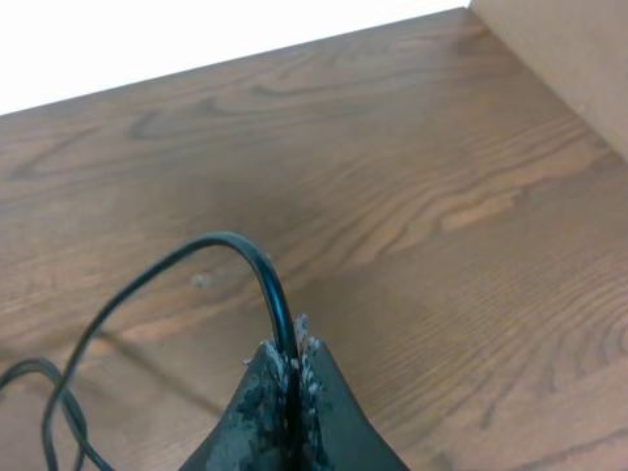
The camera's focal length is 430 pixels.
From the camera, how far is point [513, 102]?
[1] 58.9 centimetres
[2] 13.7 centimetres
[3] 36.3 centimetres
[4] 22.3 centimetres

1

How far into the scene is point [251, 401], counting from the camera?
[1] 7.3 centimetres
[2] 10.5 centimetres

1

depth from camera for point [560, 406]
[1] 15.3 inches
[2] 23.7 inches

1

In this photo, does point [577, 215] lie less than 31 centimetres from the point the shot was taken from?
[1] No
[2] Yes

1

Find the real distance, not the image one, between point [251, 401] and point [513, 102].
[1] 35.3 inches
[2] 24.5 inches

2

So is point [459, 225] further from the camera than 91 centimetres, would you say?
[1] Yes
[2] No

2

